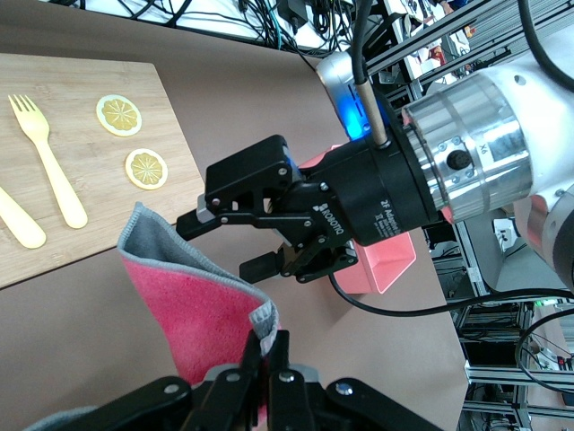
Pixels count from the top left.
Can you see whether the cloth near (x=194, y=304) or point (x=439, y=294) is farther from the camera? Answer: Point (x=439, y=294)
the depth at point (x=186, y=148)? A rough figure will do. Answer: 55 cm
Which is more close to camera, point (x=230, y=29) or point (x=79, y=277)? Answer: Point (x=79, y=277)
